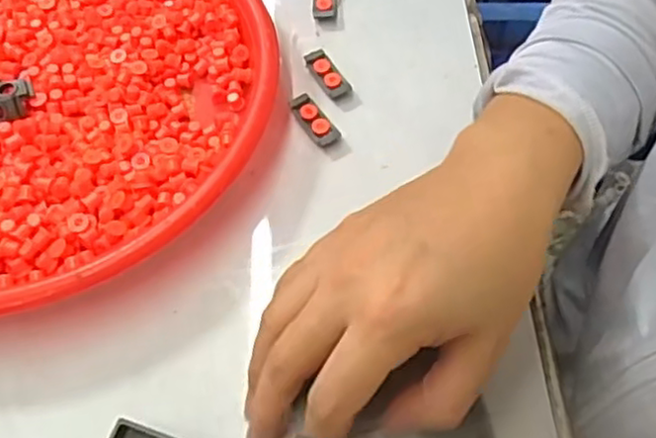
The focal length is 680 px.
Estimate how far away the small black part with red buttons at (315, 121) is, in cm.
36.7
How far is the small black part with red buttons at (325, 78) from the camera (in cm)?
38.5
